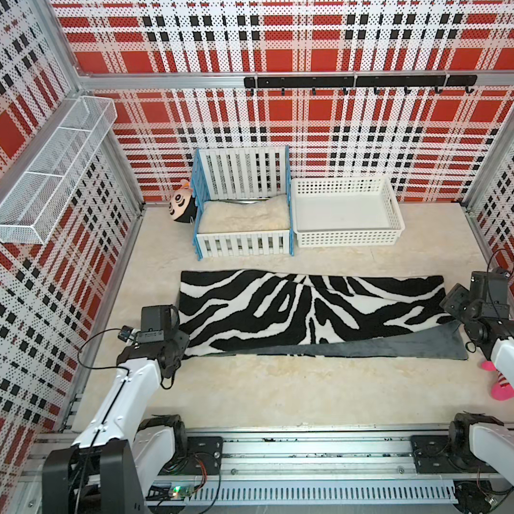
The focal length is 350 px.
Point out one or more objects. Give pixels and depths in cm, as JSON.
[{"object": "panda plush toy", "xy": [182, 206], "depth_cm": 111.5}]
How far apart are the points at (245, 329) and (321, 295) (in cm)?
22.6
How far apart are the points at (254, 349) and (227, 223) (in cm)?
39.6
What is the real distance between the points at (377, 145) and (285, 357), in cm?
70.4
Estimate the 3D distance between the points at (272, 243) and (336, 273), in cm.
21.1
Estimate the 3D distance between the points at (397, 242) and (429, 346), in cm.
33.2
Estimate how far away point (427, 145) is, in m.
1.114
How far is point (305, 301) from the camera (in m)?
0.975
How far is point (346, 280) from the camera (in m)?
1.017
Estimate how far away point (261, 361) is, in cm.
88.7
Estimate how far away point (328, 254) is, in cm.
109.8
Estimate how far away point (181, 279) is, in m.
1.006
